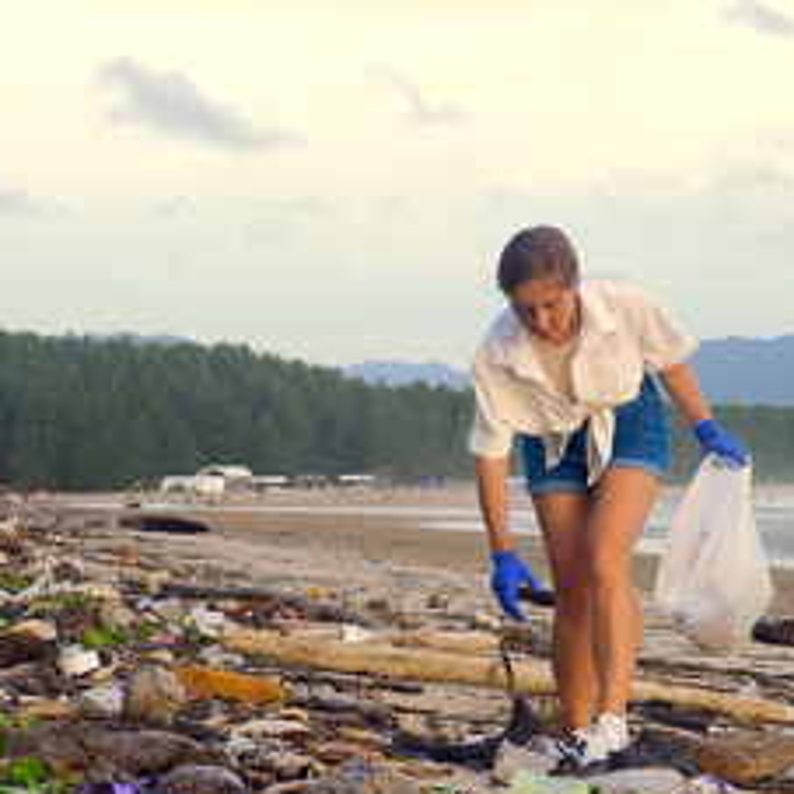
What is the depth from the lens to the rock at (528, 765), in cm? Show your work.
Opposite edges: (492, 762), (558, 764)
Actual size parallel to the image plane ≈ 22.3 cm
Apparent size = √((558 - 492)² + (764 - 762)²) = 66 px
Focal length ≈ 1720 px
Depth = focal length × actual size / apparent size = 1720 × 22.3 / 66 = 581.2 cm
